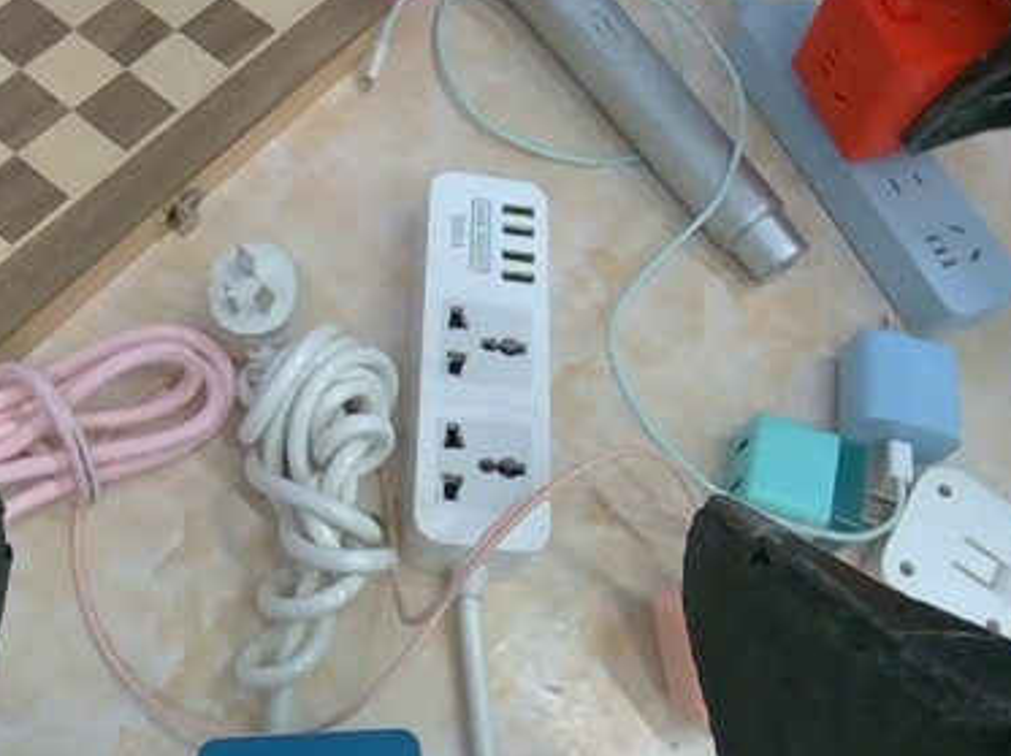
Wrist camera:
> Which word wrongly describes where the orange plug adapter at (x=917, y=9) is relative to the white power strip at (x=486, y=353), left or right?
Left
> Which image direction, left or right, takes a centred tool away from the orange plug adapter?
Left
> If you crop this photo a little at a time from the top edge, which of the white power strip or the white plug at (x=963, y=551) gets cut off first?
The white power strip
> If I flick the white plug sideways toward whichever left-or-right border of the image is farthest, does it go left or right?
Left
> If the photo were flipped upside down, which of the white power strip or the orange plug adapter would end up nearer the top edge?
The white power strip
